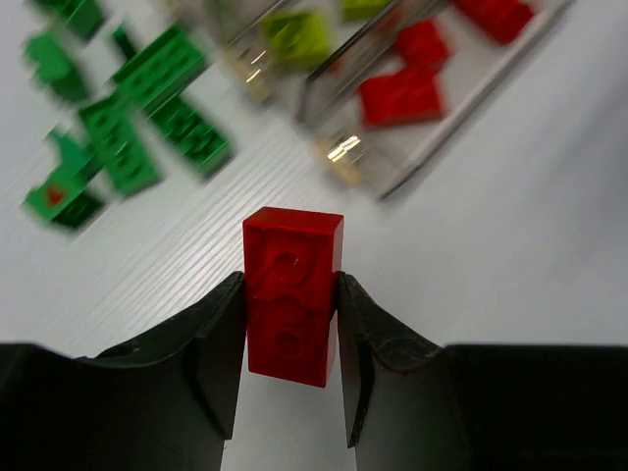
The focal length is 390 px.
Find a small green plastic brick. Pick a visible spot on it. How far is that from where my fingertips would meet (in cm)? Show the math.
Where the fingertips would meet: pixel (292, 282), depth ≈ 14.9 cm
Small green plastic brick: pixel (119, 147), depth ≈ 25.2 cm
Ahead = object depth - fingertip depth = 25.2 - 14.9 = 10.3 cm
Right of the fingertips ≈ -11.8 cm
Down from the fingertips ≈ -7.7 cm
Total distance = √(ahead² + right² + down²) = √(10.3² + (-11.8)² + (-7.7)²) = 17.5 cm
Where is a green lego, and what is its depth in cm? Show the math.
Position in the image: (297, 38)
Edges: (267, 41), (327, 38)
Apparent size = √((327 - 267)² + (41 - 38)²) = 60 px
True size ≈ 4.2 cm
Distance from the camera = focal length · true size / apparent size = 390 · 4.2 / 60 = 27.3 cm
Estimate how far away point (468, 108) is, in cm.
28.9
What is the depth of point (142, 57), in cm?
25.9
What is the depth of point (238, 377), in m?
0.127
